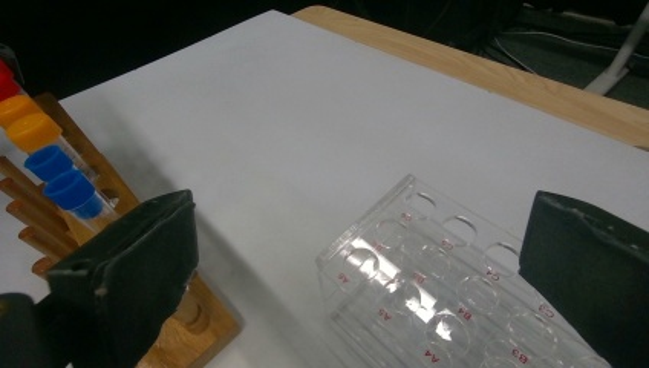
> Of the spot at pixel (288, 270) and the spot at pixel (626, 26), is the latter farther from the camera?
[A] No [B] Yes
[B] Yes
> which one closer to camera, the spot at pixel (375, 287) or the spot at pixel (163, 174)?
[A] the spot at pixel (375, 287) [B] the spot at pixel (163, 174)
[A] the spot at pixel (375, 287)
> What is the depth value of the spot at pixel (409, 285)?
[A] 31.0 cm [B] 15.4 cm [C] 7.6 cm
[B] 15.4 cm
